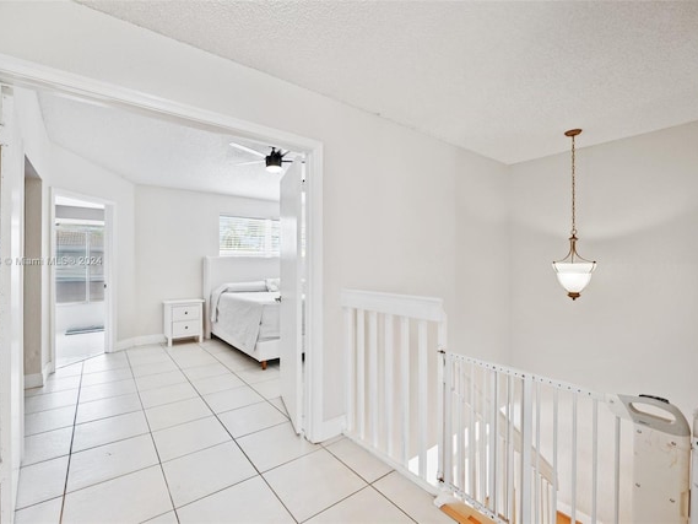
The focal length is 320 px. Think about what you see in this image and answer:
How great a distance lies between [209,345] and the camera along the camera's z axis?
4.61 m

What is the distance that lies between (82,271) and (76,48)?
259 inches

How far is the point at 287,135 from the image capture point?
204 cm

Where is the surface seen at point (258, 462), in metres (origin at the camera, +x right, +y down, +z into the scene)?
(-0.56, 1.22, 1.94)

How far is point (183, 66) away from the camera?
1714 millimetres

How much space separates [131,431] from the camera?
2226 millimetres

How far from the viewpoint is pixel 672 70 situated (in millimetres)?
2103

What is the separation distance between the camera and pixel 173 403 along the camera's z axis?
8.85 feet

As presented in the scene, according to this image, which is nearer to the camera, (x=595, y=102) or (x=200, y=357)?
(x=595, y=102)

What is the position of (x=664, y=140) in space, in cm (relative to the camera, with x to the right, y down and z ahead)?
(289, -112, 307)

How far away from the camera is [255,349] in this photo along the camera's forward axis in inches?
143

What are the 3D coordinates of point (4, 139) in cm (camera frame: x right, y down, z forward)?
(-148, -52, 132)

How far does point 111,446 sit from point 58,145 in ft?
10.1

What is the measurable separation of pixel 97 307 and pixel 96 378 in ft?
13.1

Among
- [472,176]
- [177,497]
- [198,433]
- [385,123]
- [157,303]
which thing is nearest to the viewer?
[177,497]

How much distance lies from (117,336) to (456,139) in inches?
188

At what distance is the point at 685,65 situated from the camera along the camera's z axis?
2.05m

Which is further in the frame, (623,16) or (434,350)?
(434,350)

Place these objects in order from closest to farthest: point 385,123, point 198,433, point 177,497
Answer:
1. point 177,497
2. point 198,433
3. point 385,123

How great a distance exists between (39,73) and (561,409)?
501 cm

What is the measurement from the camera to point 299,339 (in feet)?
7.25

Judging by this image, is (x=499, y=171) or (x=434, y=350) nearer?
(x=434, y=350)

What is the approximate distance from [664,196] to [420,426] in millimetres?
3160
